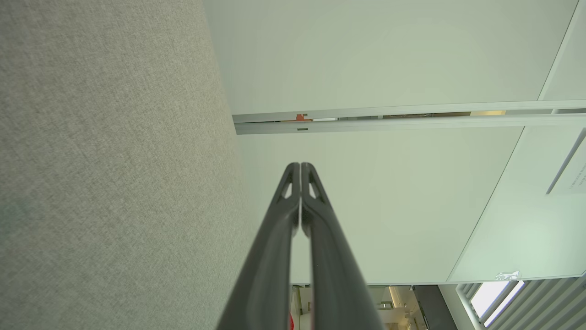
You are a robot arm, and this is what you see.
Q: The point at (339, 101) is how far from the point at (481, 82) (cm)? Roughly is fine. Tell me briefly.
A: Best guess: 40 centimeters.
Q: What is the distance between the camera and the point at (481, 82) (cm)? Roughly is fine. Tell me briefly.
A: Looks like 61 centimeters.
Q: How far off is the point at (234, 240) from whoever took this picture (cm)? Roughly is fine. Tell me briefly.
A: It's about 38 centimeters away.
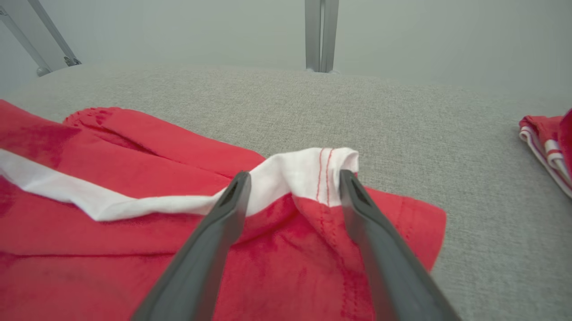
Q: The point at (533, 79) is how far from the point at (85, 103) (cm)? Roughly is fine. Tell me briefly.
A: Best guess: 83 centimeters.
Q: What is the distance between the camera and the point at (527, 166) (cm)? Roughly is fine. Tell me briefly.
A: Looks like 17 centimeters.
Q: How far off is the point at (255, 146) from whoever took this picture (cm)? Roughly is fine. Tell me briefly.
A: It's about 19 centimeters away.
